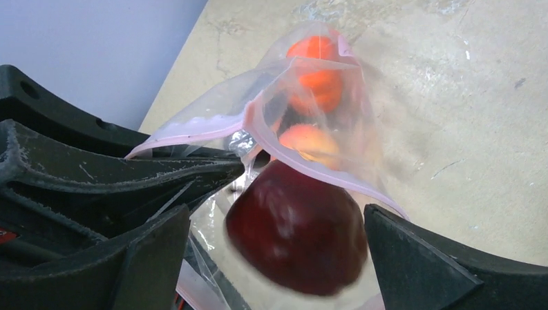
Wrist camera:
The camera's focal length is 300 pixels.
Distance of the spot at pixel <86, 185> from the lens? ~10.8 cm.
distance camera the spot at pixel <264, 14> ~45.1 cm.
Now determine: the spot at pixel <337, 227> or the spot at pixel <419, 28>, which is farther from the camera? The spot at pixel <419, 28>.
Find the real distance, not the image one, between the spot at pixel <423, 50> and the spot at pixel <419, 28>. ~2.6 cm.
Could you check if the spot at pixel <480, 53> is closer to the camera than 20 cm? No.
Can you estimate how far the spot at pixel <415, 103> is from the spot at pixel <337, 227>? ~22.0 cm.
